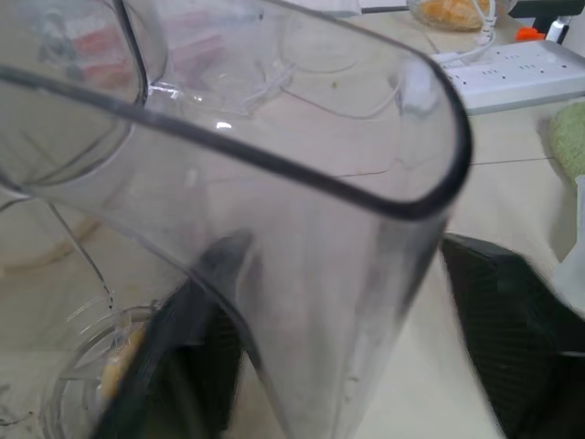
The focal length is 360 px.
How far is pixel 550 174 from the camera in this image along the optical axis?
10.95 inches

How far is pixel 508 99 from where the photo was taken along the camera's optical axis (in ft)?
1.152

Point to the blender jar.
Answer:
(320, 230)

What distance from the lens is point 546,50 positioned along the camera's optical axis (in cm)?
38.9

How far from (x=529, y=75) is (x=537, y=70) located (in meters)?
0.013

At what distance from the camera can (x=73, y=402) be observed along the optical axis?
17.0 cm

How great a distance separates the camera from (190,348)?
0.201ft

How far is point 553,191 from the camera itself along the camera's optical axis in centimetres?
26.5

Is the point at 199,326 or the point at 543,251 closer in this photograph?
the point at 199,326

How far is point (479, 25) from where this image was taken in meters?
0.465

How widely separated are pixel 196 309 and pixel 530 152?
0.321 meters

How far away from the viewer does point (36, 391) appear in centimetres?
17.4

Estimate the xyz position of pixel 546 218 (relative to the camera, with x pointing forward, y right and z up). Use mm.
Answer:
(246, 176, 1)

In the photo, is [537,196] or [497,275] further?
[537,196]

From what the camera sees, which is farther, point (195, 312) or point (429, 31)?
point (429, 31)

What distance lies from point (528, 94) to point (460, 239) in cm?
35.4

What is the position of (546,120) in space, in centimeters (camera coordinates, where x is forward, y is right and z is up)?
(32.4, 23.2, 9.0)

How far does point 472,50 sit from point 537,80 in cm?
7.8
